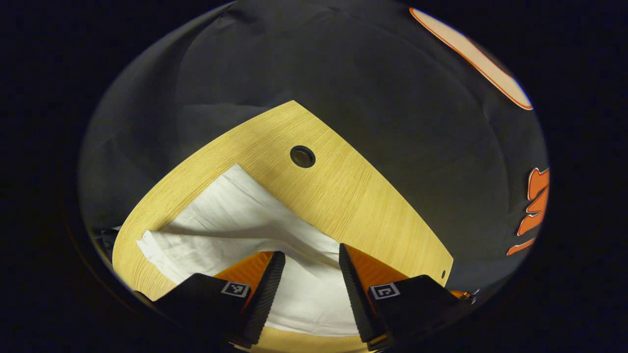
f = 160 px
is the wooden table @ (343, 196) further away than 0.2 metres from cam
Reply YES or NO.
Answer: YES
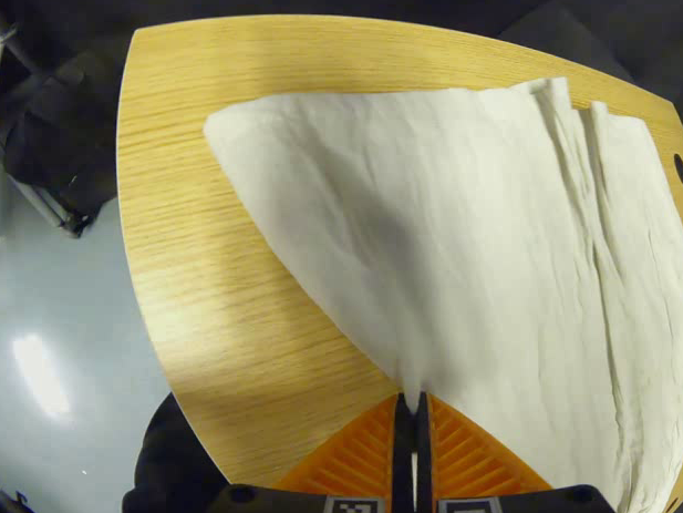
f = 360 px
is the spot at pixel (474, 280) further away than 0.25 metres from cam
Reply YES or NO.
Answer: NO
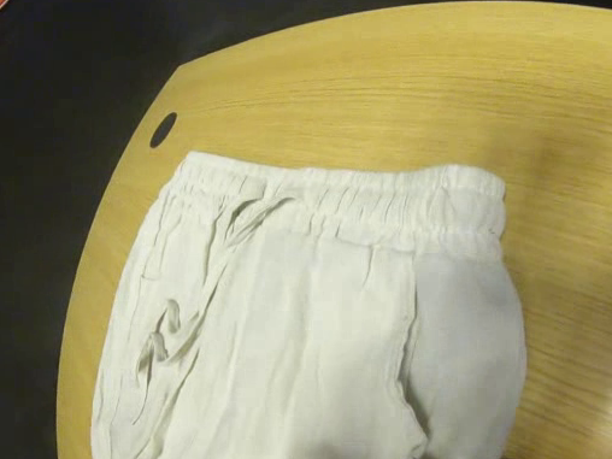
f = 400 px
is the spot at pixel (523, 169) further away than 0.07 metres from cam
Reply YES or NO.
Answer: YES
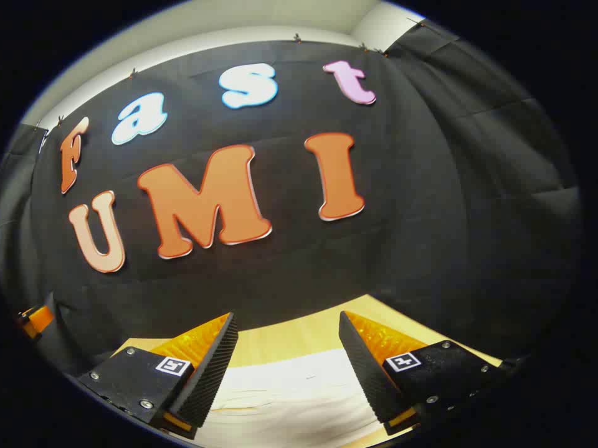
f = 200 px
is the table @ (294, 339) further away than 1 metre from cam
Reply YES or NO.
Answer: NO
